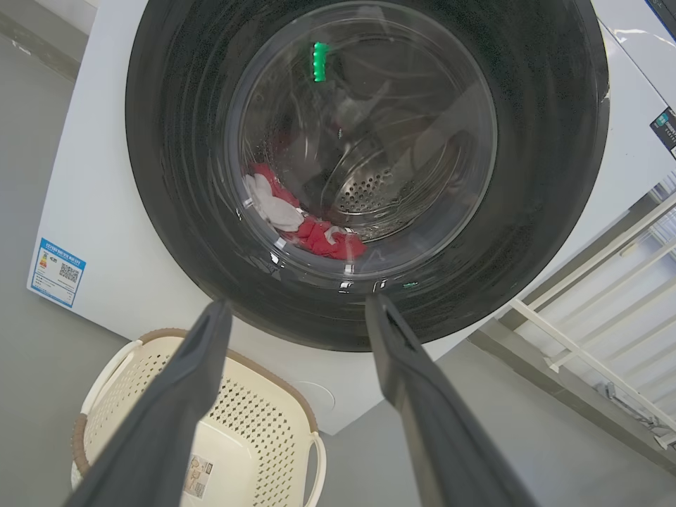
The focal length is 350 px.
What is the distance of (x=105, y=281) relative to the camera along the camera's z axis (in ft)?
1.453

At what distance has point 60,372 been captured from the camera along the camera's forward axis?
0.428 metres

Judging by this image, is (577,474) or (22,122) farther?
(577,474)

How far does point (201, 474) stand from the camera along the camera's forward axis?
45.4 centimetres

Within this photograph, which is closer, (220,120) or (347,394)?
(220,120)

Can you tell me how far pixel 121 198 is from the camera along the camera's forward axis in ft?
1.257

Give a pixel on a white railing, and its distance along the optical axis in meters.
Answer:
(668,282), 1.307 meters

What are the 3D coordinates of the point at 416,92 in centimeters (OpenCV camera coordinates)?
(8.2, -16.9, 36.6)

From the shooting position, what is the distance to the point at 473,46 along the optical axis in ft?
1.015

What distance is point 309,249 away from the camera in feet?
1.503

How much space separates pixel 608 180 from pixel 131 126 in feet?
1.647

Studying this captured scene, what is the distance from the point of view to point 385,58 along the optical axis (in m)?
0.348

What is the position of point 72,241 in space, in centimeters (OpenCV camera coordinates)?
(-34.0, -1.4, 41.1)

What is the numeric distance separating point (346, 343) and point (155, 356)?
0.820ft

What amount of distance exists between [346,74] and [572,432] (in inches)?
61.04

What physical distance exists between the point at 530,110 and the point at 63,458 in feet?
2.036

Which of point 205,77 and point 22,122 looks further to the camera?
point 22,122

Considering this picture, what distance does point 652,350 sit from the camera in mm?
1475
